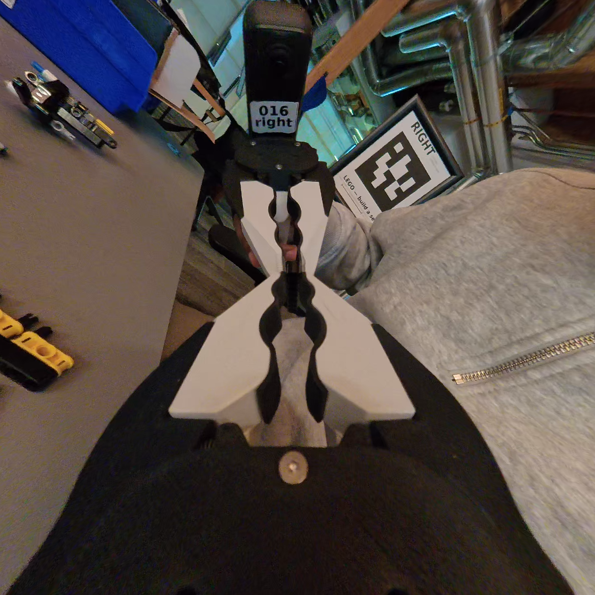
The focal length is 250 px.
Q1. From where this photo was taken, how far away is point <364, 73>?
A1. 3.38 meters

Q2. How much distance separates the camera from point <126, 60>?
A2. 0.32 meters

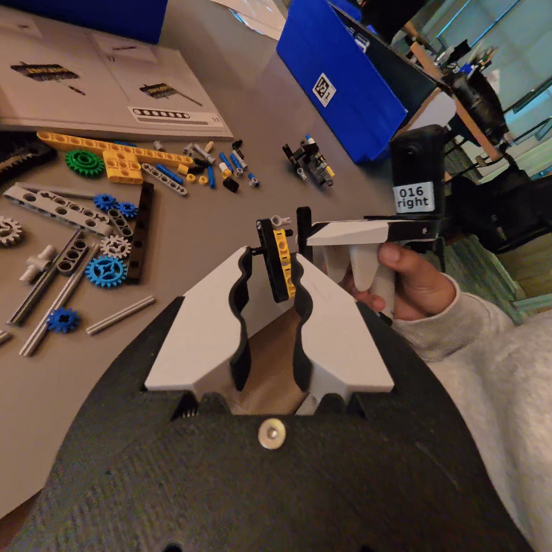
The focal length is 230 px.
Q3. From where this photo was taken, how far away is point <60, 75>?
A3. 0.18 meters

Q4. How much distance separates the camera from point <197, 250>?
A4. 0.19 meters

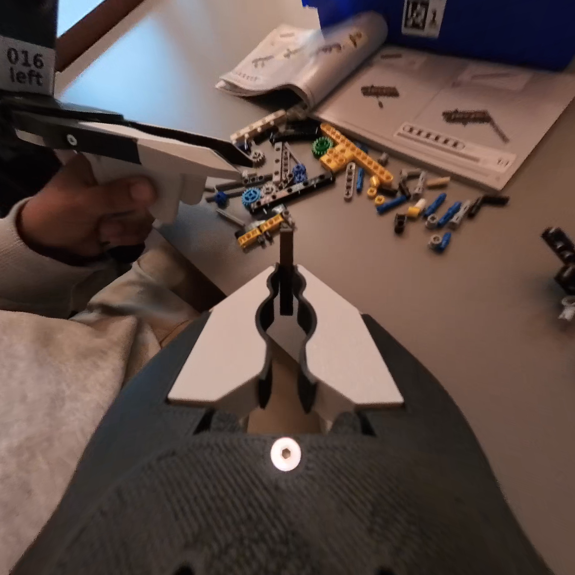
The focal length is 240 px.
Q5. From where this photo was taken, how far away is point <12, 411>?
A5. 0.14 meters

Q6. How much distance separates the camera from point <552, 544>?
A6. 0.12 meters

